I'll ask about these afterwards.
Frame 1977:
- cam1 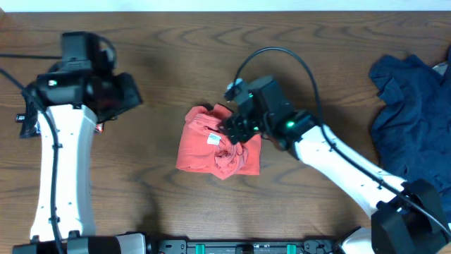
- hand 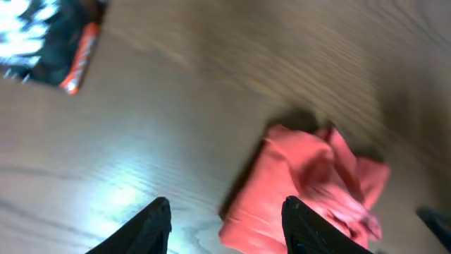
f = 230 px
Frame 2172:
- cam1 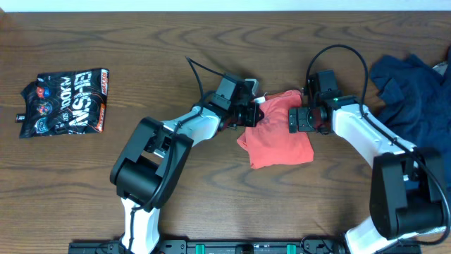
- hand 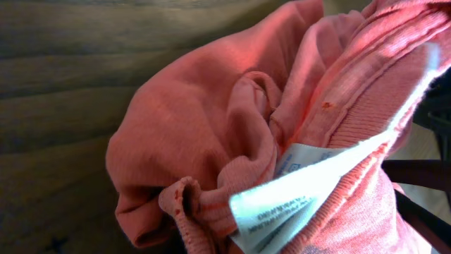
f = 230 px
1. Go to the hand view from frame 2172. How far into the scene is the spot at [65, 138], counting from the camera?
8.3 cm
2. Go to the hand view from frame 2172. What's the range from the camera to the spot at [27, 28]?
7.7 cm
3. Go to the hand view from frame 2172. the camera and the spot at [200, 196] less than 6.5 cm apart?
No
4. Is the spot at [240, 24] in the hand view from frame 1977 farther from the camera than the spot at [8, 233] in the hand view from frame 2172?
Yes
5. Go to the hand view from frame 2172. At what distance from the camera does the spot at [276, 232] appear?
6.6 cm
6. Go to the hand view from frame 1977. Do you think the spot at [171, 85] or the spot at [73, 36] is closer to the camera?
The spot at [73, 36]
